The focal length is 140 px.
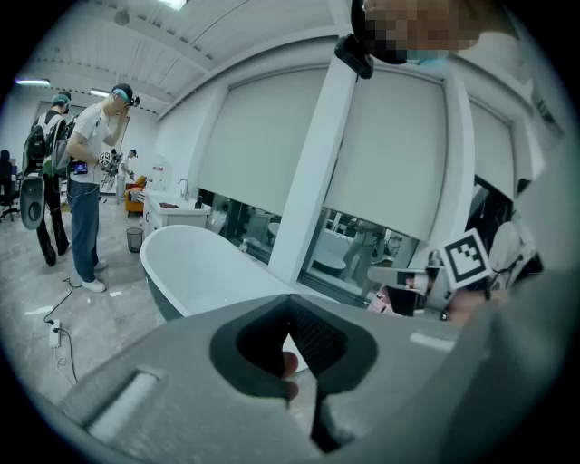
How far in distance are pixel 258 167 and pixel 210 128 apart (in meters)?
1.28

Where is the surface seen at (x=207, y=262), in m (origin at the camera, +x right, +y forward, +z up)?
(-0.732, 1.085, -0.283)

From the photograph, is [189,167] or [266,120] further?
[189,167]

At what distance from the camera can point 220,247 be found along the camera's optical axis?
1.13 metres

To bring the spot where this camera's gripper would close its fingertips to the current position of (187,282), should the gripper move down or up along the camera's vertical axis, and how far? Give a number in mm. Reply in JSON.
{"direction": "down", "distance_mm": 386}

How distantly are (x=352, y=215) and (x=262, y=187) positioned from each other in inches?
32.55

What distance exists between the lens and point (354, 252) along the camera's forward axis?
1.30m

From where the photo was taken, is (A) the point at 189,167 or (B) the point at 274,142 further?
(A) the point at 189,167

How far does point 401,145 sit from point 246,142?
148.2cm

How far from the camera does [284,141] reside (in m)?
1.14

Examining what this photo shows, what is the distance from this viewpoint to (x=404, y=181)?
0.76 meters

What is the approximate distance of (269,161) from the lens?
3.956ft

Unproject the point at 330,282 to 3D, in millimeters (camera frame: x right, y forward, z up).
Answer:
(408, 1315, -530)

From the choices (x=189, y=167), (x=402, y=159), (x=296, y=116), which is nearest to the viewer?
(x=402, y=159)

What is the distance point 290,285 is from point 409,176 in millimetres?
1180

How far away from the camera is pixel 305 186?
88.6cm

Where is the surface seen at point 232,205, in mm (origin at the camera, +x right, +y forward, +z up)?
(-663, 1493, 288)

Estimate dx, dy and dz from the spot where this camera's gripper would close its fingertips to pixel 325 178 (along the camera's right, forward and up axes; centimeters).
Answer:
(23.2, 76.6, 40.0)

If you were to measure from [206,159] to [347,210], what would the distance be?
1975mm

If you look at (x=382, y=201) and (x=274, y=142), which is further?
(x=274, y=142)

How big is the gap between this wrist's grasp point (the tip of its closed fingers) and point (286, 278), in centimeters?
91.4

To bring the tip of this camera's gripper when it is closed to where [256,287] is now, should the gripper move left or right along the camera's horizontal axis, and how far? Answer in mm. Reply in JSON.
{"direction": "left", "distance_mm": 267}

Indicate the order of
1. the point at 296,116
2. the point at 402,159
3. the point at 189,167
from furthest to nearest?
the point at 189,167 → the point at 296,116 → the point at 402,159

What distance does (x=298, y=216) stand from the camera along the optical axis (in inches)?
36.02

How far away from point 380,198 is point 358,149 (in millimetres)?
407

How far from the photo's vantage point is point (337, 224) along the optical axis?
1.32 metres

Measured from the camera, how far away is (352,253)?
1.31 m
